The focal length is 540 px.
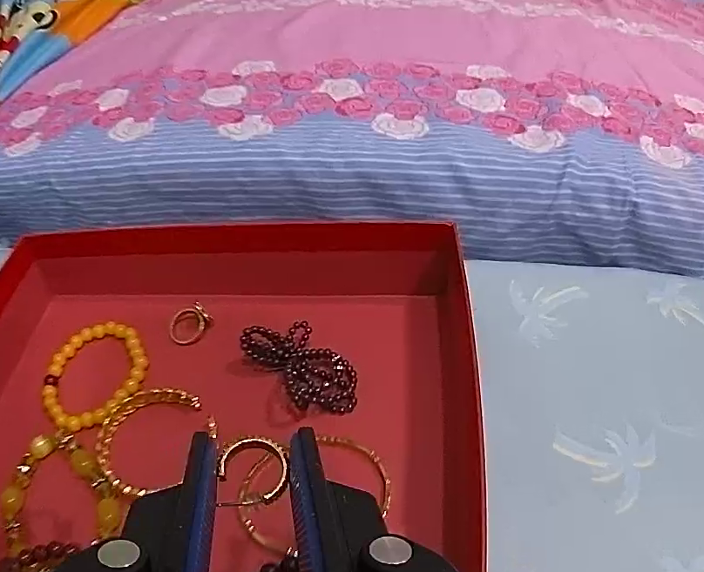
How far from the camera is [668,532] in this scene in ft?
0.60

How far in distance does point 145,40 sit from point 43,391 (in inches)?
17.24

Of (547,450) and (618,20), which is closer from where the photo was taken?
(547,450)

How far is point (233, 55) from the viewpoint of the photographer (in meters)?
0.46

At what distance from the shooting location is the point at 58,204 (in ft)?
1.18

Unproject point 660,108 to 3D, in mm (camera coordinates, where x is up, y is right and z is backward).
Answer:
(146, 261, -378)

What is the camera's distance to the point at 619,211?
305 mm

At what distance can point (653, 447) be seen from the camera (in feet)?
0.69

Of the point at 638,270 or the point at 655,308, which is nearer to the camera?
the point at 655,308

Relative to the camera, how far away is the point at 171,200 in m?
0.35

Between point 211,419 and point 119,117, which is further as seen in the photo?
point 119,117

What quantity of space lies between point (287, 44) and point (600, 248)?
328 millimetres

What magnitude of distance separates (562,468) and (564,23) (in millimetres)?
499

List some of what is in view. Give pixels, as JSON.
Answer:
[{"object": "thin gold bangle", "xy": [386, 471]}]

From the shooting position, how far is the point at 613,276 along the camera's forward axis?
11.36 inches

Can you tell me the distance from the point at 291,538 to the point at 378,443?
0.180 feet

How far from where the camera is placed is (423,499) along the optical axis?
203mm

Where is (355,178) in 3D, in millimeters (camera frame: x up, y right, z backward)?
(65, 3, -325)
